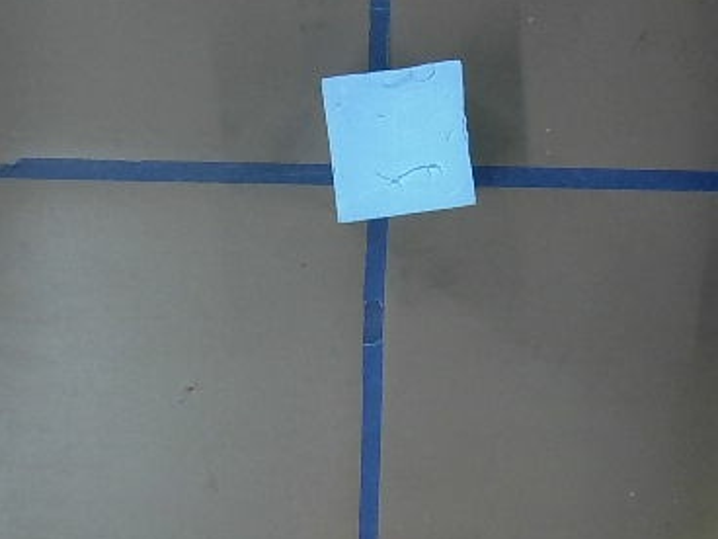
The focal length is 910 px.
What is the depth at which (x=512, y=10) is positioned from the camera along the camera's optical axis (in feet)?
1.435

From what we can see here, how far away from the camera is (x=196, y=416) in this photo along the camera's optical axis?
46.1cm

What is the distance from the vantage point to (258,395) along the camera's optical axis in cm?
46.0

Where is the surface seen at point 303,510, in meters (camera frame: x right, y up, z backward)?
(-0.029, -0.126, -0.467)

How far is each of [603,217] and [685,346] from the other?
0.258 feet

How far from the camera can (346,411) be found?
0.461m

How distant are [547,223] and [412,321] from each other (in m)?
0.082

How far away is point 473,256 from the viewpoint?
0.451 metres

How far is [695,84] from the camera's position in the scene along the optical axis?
441mm

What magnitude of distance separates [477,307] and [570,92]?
112 millimetres

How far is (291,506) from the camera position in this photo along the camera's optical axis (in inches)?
18.39

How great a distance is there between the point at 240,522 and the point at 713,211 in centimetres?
28.6

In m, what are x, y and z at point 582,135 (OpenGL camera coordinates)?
(0.108, 0.064, -0.444)

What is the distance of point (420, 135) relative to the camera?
386mm

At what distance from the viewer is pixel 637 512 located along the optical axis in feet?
1.532

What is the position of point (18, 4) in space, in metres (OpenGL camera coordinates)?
(-0.159, 0.123, -0.438)

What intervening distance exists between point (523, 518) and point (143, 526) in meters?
0.200

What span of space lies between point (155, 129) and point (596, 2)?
21.7 centimetres
